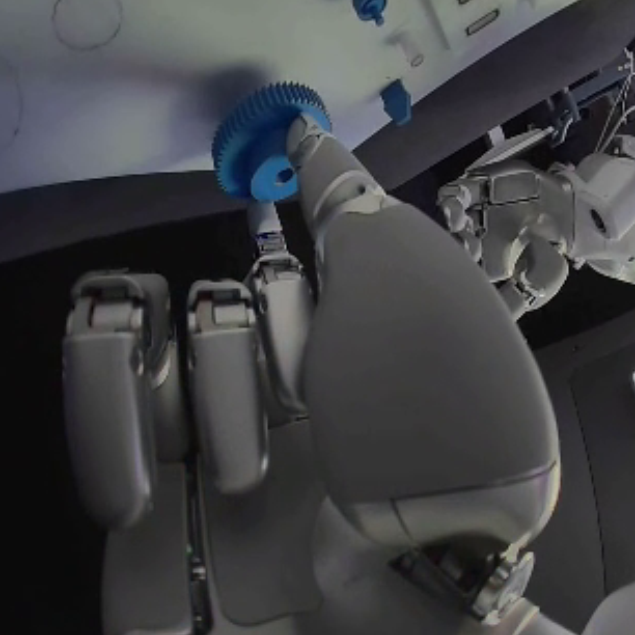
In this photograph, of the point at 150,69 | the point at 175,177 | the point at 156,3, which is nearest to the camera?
the point at 156,3

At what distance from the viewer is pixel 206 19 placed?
70 millimetres

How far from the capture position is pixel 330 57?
118mm

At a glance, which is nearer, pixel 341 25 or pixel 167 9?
pixel 167 9

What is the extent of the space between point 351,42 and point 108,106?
11.8 cm

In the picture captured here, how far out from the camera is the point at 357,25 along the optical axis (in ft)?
0.332

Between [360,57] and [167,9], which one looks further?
[360,57]

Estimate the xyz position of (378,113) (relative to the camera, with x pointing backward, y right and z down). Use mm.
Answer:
(-204, 51, -137)

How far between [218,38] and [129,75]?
0.121 ft

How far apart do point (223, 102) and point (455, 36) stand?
0.140 metres

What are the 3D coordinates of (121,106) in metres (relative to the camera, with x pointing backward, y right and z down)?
(-0.086, -0.085, -0.066)

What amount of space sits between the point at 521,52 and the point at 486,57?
5.7 centimetres

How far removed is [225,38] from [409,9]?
93 mm

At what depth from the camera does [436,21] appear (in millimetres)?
110

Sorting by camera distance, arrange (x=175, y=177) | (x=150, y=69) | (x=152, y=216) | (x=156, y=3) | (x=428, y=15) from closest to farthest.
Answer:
(x=156, y=3)
(x=150, y=69)
(x=428, y=15)
(x=175, y=177)
(x=152, y=216)

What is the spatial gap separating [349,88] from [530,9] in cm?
14.2

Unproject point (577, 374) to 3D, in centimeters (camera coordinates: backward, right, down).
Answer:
(-176.2, 219.2, 51.0)

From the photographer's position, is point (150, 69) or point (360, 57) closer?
point (150, 69)

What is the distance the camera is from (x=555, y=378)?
6.277ft

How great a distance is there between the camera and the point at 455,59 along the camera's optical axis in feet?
0.508

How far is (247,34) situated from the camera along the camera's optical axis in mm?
85

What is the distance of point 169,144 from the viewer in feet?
0.420

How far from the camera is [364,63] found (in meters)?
0.132
